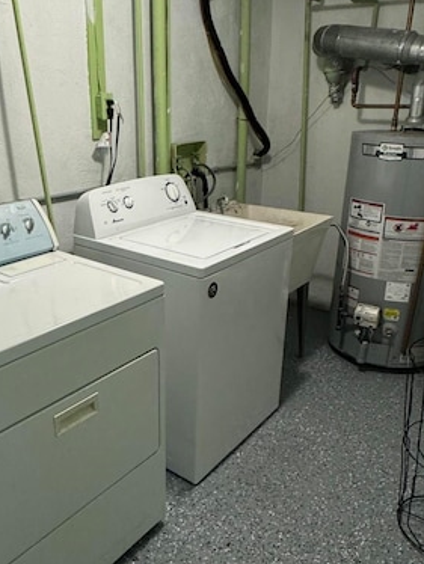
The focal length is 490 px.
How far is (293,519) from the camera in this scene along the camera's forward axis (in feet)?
6.00

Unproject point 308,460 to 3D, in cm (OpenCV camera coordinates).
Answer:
(38, 74, 213)

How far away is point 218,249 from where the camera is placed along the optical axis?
1.87 m

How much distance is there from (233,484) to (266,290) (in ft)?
2.55

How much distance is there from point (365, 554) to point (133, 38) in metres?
2.30

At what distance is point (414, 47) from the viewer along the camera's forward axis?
8.42 ft

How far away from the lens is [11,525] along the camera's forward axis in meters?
1.19

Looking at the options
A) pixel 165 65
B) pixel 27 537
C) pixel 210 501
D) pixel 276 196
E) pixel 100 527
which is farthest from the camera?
pixel 276 196

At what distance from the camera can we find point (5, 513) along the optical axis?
117cm

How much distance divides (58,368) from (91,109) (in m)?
1.37

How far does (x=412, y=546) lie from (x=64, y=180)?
1913mm

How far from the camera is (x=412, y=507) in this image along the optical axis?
193 centimetres

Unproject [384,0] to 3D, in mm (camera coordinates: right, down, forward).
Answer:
(966, -1625, 2907)

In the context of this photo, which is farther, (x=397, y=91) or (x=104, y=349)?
(x=397, y=91)

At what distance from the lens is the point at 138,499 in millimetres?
1600

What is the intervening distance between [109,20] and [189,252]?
46.5 inches

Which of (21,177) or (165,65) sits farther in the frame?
(165,65)

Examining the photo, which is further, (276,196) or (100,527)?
(276,196)

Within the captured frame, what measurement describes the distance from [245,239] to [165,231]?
37cm

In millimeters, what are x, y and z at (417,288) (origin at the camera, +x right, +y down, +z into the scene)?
(1034, 28, 2674)

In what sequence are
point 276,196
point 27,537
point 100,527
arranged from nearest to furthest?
point 27,537, point 100,527, point 276,196

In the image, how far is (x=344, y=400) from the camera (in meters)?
2.57

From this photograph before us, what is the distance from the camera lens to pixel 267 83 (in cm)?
334
